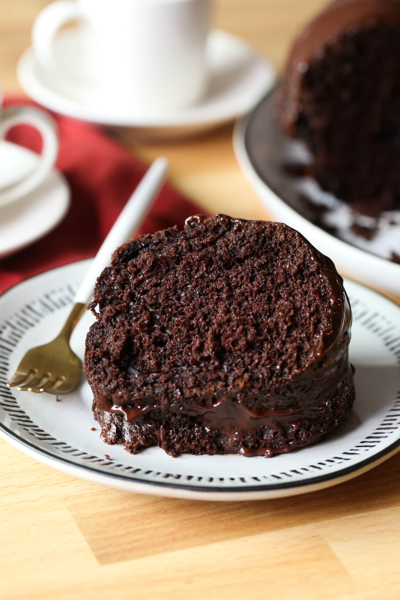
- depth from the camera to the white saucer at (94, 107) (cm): 62
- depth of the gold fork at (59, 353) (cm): 41
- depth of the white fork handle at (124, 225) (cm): 46
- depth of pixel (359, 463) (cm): 35
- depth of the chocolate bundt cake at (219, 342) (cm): 38
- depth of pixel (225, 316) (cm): 38
